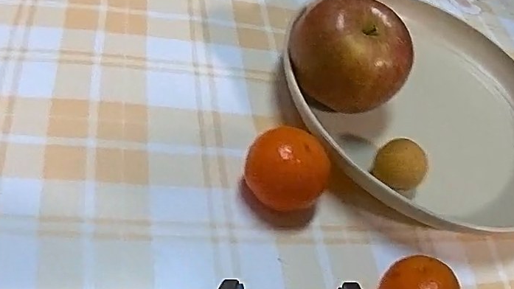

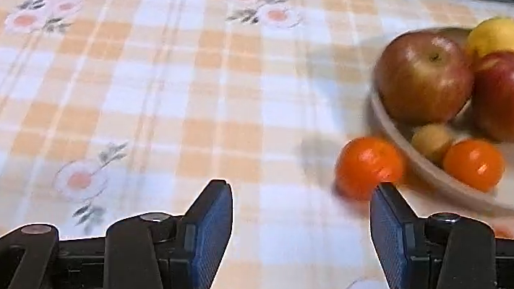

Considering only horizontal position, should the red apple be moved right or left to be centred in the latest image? left
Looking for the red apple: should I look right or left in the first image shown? right
